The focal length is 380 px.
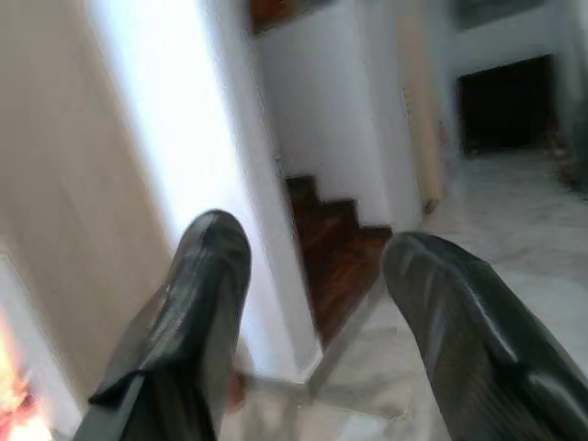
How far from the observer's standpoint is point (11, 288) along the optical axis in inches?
37.25

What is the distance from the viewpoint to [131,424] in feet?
0.299

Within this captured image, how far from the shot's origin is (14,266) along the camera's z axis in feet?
3.028

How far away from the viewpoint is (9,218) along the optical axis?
3.018 ft
